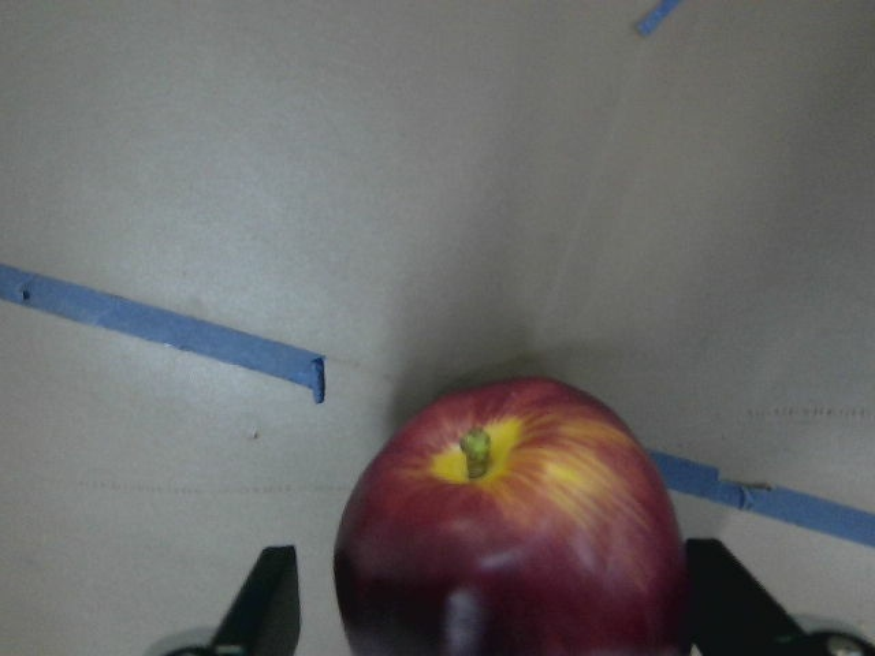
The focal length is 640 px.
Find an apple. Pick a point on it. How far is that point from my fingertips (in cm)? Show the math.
Where the fingertips would meet: pixel (487, 556), depth ~ 16.0 cm
Apple: pixel (509, 529), depth ~ 11.8 cm
Forward = object depth - fingertip depth = 11.8 - 16.0 = -4.2 cm
Right of the fingertips ~ 0.1 cm
Down from the fingertips ~ -2.0 cm
Distance = sqrt(forward**2 + right**2 + down**2) = sqrt((-4.2)**2 + 0.1**2 + (-2.0)**2) = 4.7 cm
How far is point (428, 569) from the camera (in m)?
0.12
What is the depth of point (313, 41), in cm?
14.3
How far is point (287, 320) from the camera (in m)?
0.17
